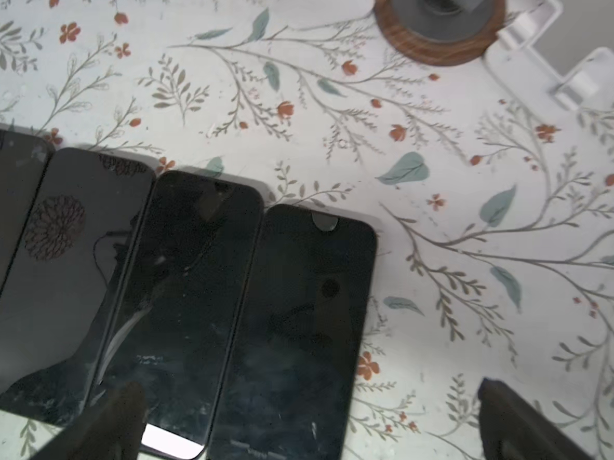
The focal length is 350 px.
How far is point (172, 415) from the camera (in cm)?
19.0
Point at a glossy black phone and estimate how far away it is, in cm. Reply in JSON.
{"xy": [33, 371], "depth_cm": 19.7}
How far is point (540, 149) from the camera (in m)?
0.227
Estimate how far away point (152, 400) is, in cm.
19.2
